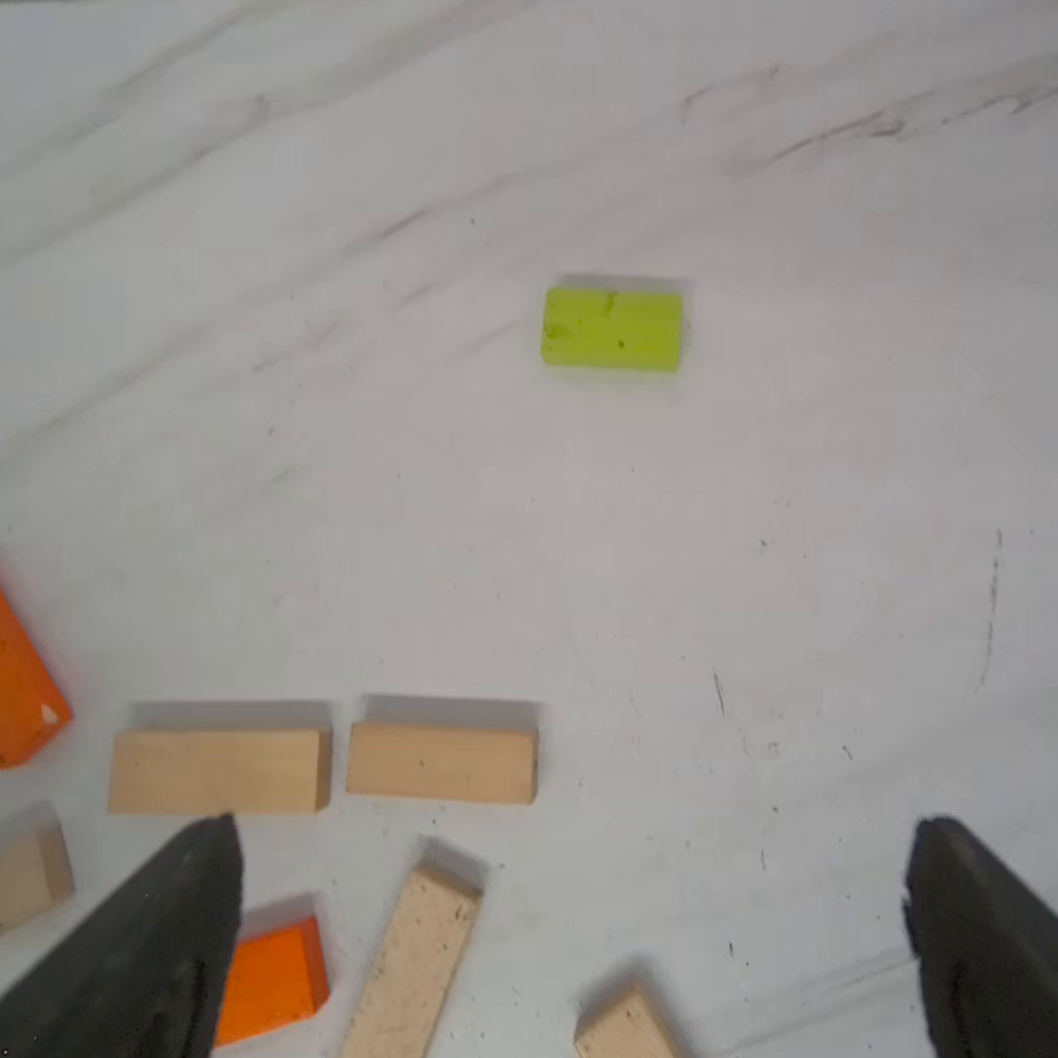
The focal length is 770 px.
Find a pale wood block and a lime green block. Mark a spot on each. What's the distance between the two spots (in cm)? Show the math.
Pale wood block: at (179, 772), depth ≈ 32.5 cm
Lime green block: at (598, 327), depth ≈ 34.7 cm
Offset across the image ≈ 25.1 cm
Depth offset = 34.7 - 32.5 = 2.2 cm
Total distance = sqrt(offset across the image^2 + depth offset^2) = sqrt(25.1^2 + 2.2^2) = 25.2 cm
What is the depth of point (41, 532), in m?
0.369
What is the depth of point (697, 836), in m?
0.302
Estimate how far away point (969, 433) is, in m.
0.330
